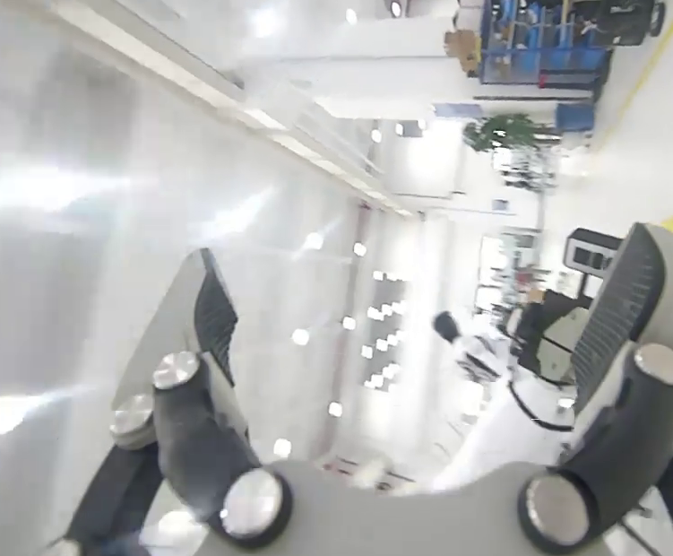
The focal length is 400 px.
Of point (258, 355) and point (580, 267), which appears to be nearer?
point (580, 267)

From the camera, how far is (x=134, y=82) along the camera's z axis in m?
4.657

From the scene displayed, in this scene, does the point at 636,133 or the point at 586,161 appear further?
the point at 586,161

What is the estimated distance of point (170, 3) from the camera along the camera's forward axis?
13.845ft

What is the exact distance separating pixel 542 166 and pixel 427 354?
3.669 meters

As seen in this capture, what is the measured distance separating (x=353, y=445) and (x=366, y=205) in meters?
4.334

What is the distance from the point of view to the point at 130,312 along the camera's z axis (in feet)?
16.242

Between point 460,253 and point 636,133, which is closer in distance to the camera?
point 636,133

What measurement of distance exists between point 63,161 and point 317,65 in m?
3.350

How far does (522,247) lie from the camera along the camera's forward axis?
6067 mm

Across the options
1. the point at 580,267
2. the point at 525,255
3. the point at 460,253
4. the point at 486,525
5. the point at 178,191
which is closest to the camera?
the point at 486,525

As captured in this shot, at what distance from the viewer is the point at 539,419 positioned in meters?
0.419

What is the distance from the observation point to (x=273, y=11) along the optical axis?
512.9 cm

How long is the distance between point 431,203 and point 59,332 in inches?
215.14

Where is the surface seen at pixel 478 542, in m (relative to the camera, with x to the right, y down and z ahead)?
(0.020, 0.036, 0.058)

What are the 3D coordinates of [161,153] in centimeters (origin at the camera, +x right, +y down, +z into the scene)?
(-199.3, -151.0, 497.7)

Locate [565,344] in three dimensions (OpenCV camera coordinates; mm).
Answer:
(175, 51, 286)

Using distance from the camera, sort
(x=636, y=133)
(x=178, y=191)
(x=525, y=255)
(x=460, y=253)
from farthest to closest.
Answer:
(x=460, y=253) > (x=525, y=255) > (x=178, y=191) > (x=636, y=133)

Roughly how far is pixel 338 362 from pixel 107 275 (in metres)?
4.133

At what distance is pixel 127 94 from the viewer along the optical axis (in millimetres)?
4632

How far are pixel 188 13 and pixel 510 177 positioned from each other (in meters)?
5.056

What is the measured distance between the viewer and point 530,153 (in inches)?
221.42

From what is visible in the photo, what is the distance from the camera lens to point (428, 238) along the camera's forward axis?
7103 millimetres
